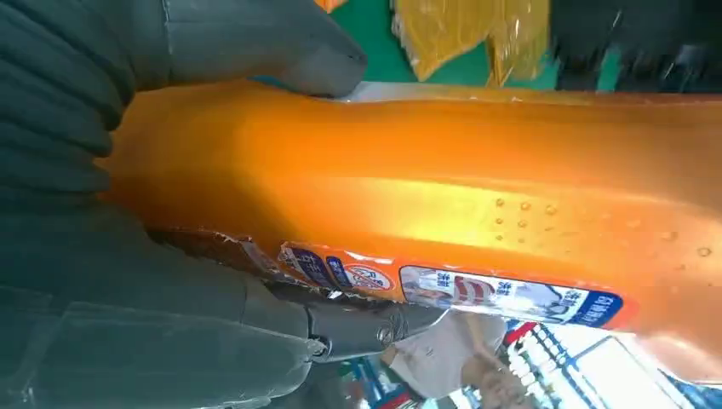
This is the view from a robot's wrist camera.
Input: Is the point at (x=488, y=74) or the point at (x=357, y=22) the nearer one?
Output: The point at (x=357, y=22) sits closer.
Input: depth of the point at (x=401, y=52)
Output: Somewhere near 46 centimeters.
Input: From the camera, how far is the point at (x=485, y=58)?
Output: Looks like 53 centimeters.
Input: How long would a straight line from the point at (x=357, y=22) to the point at (x=488, y=74) be?
Output: Just about 25 centimeters.
Input: I want to know how far the point at (x=401, y=52) is from the point at (x=485, y=58).
Output: That's roughly 15 centimeters.
